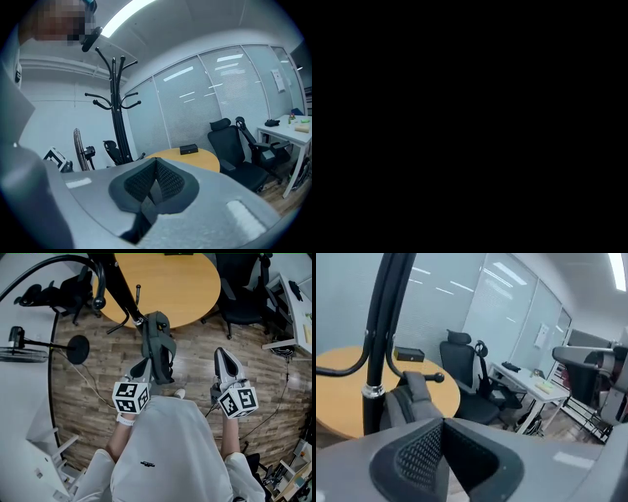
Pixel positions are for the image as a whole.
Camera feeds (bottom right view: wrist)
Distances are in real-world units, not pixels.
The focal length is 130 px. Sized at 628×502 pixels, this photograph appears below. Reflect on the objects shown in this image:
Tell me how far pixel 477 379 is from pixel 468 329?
0.70m

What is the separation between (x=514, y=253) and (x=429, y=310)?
1.47 m

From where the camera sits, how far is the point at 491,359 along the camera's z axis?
1.98m

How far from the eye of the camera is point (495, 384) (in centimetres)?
145.4

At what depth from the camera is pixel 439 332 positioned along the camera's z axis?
53.86 inches

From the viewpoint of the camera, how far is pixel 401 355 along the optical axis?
0.86 m

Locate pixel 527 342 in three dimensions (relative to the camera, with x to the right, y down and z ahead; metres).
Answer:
(1.006, -0.589, 2.242)

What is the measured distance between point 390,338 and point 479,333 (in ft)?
5.13

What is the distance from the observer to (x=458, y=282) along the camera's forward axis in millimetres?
1182

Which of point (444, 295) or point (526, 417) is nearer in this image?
point (444, 295)

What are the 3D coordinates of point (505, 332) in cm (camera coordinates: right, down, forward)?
(53.0, -66.5, 186.6)

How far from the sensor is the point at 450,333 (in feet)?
4.13

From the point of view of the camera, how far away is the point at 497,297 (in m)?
1.52

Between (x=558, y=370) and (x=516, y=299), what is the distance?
9.032 feet

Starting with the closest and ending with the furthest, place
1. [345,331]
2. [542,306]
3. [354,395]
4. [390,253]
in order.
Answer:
[390,253], [354,395], [345,331], [542,306]

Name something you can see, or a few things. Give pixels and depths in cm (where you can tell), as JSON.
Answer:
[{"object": "backpack", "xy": [409, 403]}, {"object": "small black box", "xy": [409, 354], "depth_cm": 90.3}]

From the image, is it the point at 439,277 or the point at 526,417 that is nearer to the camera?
the point at 439,277

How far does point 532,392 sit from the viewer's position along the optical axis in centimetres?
146.3
